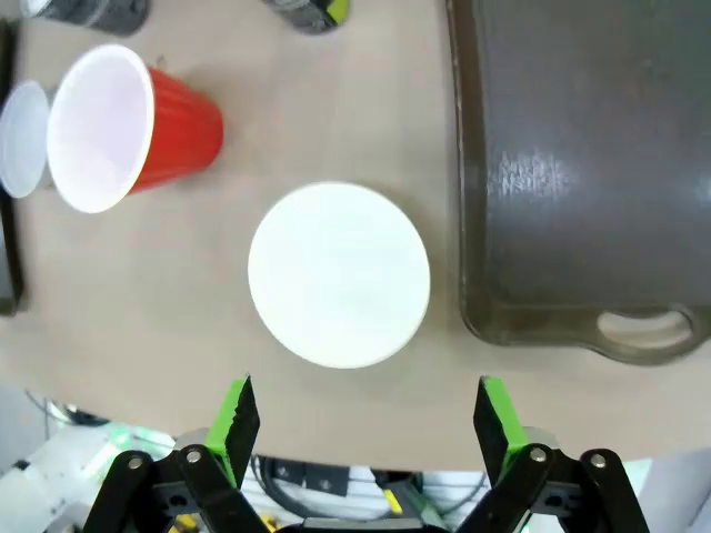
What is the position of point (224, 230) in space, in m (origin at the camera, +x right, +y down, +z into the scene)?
(-0.106, -0.035, 0.300)

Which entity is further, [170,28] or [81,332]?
[81,332]

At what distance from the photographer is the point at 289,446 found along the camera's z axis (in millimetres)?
339

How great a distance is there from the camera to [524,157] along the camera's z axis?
241mm

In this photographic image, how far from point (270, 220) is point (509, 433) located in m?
0.18

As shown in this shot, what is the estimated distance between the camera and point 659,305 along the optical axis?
24.3 cm

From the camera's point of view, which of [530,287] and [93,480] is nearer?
[530,287]

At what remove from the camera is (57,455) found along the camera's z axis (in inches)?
19.38

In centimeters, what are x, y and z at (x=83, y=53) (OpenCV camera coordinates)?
(-27.2, -21.7, 28.5)

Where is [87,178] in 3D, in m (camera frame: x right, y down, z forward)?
(-0.165, -0.059, 0.199)

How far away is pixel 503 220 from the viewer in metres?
0.25

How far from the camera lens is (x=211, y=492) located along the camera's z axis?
0.08 metres

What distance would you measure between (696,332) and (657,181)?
0.378 ft

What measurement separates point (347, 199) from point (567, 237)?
15.0cm

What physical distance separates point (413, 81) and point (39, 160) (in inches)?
12.53

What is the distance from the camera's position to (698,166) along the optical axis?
0.21m

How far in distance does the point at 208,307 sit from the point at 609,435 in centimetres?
35.8

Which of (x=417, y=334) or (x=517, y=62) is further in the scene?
(x=417, y=334)

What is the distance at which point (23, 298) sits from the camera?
0.38 metres

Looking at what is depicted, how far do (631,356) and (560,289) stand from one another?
0.07 metres

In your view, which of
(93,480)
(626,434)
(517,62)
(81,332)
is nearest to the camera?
(517,62)

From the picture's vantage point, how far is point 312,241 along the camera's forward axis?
237 millimetres

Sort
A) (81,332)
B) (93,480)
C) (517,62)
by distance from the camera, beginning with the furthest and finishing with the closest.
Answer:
(93,480)
(81,332)
(517,62)
